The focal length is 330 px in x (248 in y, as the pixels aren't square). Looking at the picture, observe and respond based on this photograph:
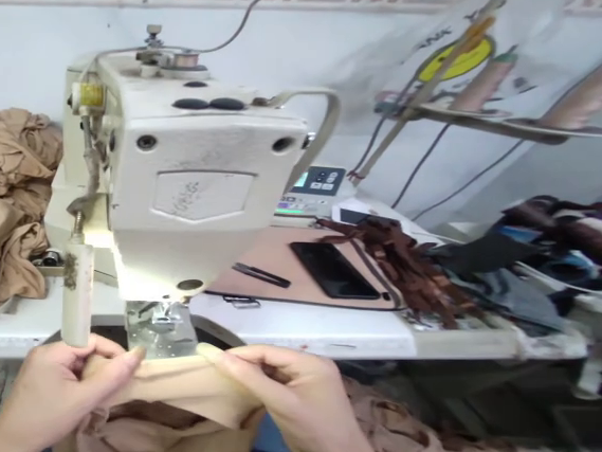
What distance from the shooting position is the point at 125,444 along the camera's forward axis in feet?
1.13

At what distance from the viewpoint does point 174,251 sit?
0.19m

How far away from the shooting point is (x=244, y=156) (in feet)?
0.54

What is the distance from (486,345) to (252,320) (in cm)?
31.9

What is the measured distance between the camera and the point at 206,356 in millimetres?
289

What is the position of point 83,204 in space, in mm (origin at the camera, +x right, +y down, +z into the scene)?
(-126, -21, 184)

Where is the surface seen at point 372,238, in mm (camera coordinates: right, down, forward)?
(115, 31, 769)

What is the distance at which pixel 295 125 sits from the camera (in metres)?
0.17

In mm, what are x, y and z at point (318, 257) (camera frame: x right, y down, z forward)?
(45, 119, 1099)

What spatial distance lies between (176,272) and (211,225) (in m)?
0.06

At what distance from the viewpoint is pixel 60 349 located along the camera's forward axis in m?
0.21

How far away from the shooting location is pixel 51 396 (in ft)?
0.63

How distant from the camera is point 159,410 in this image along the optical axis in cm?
36.9

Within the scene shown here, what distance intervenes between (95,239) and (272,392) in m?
0.21

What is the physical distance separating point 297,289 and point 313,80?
56.5cm

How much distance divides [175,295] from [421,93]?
30.92 inches

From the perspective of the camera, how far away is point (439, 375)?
4.880 ft
